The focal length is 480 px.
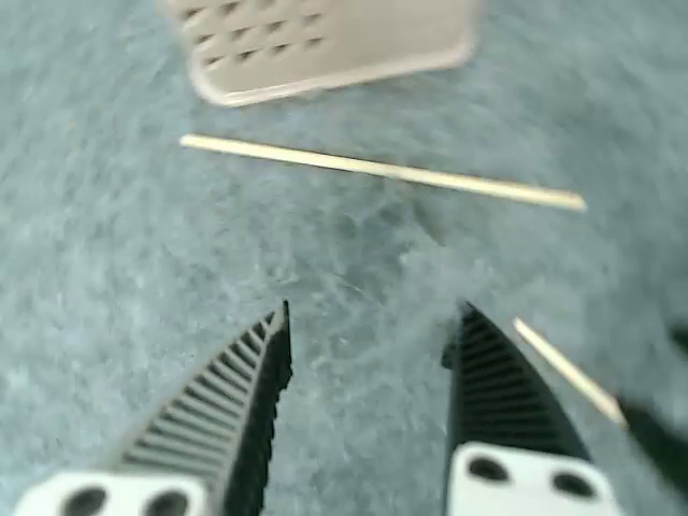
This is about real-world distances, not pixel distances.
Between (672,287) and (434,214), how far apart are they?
4.22 inches

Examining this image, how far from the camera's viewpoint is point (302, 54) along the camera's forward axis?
9.17 inches

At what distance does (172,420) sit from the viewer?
0.089 metres

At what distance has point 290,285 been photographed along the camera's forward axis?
21.9 cm

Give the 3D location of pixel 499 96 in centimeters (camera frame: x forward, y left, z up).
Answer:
(22.7, -7.3, 7.7)

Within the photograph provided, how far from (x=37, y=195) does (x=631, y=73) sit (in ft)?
0.936

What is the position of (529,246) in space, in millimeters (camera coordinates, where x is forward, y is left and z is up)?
(216, -83, 7)

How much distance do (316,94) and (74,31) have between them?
12.8cm

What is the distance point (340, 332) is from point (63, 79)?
0.185 metres

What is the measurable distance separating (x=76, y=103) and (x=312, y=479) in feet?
0.685

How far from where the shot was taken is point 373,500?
203 mm

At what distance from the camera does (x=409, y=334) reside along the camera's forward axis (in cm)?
21.3

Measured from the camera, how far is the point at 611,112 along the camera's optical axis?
0.224 metres

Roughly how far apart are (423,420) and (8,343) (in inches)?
7.42

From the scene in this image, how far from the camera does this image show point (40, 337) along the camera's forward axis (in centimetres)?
22.0

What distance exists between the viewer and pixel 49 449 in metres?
0.211

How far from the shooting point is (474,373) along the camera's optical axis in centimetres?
10.3

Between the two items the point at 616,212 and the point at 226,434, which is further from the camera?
the point at 616,212

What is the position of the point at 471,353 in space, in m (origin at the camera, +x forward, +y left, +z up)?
(0.110, -0.029, -0.021)
